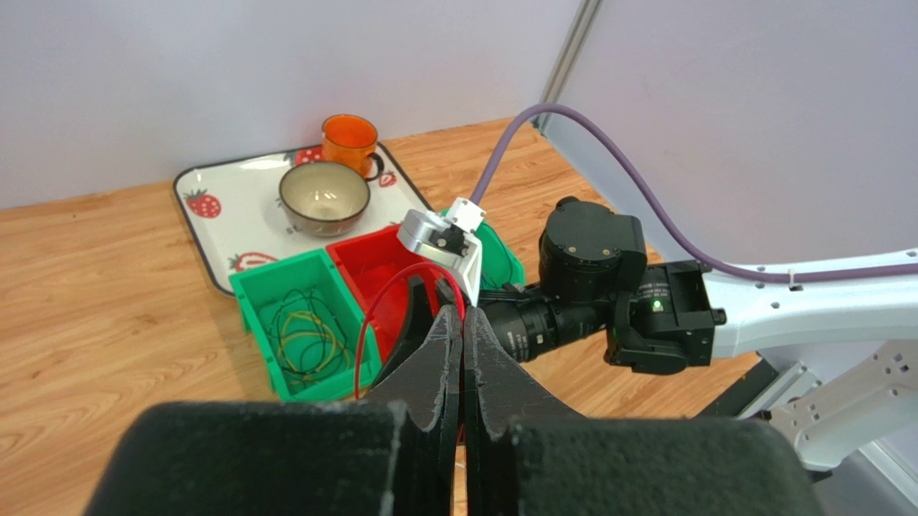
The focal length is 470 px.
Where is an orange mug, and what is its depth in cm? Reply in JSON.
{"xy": [348, 131], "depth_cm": 77.8}
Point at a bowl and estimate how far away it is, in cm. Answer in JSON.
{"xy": [323, 187], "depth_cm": 73.2}
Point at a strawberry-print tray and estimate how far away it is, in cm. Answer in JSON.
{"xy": [247, 237], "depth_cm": 67.7}
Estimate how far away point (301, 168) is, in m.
0.71
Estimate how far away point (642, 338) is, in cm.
34.5
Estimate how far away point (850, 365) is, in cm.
75.1
